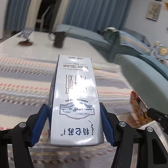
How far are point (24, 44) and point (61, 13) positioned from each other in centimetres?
173.2

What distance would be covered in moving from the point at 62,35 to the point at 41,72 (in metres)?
0.335

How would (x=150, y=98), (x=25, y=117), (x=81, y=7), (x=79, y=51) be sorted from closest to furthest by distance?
(x=25, y=117), (x=79, y=51), (x=150, y=98), (x=81, y=7)

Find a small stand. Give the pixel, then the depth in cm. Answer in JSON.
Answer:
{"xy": [25, 37], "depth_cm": 43.3}

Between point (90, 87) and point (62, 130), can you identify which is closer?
point (62, 130)

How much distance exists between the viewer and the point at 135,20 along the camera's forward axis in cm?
177.4

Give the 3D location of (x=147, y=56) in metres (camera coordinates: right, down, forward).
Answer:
(0.893, -0.363, 1.126)

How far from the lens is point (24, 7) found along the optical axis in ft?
4.164

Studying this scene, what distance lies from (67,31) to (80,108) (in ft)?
4.001

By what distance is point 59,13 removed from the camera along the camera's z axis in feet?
5.366

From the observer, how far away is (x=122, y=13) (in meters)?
1.905

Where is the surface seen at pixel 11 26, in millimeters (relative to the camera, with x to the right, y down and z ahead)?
(-1497, -1223, 1405)

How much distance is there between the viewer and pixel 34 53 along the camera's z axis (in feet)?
1.327

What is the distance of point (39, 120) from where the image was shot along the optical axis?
8.0cm

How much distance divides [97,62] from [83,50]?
232 millimetres

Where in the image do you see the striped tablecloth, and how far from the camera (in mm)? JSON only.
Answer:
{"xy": [0, 102], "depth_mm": 158}

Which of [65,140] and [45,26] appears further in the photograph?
[45,26]

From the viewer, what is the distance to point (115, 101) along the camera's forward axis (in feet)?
1.004

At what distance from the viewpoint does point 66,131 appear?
8.8 centimetres
